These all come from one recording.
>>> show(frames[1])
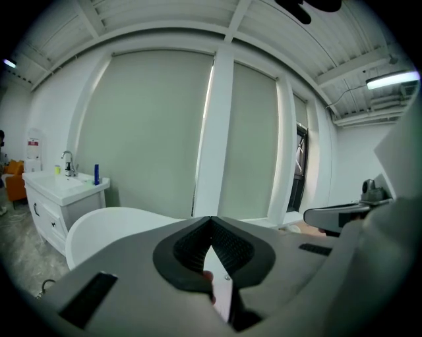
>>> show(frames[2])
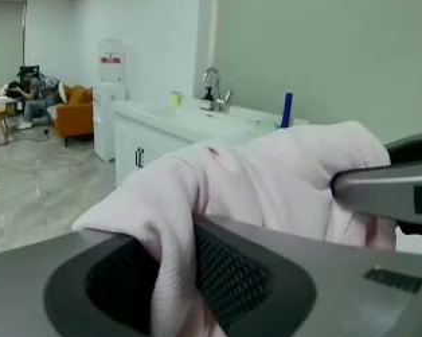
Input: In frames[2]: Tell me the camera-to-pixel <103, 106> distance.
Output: 72.5 in
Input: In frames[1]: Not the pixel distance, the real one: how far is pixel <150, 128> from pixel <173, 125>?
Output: 9.4 in
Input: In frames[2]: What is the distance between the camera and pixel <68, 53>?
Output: 131.2 in
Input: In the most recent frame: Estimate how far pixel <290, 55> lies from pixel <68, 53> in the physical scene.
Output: 185.9 in
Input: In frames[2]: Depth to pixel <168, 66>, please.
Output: 57.0 in
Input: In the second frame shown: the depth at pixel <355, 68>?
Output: 32.8 in
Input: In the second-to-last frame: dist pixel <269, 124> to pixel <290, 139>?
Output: 12.6 in
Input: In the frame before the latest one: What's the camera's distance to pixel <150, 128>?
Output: 33.5 in
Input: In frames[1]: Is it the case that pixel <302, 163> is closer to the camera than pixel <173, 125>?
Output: no
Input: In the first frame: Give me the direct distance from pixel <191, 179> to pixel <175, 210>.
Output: 14.4 in
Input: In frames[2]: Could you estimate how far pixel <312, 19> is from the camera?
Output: 33.8 in
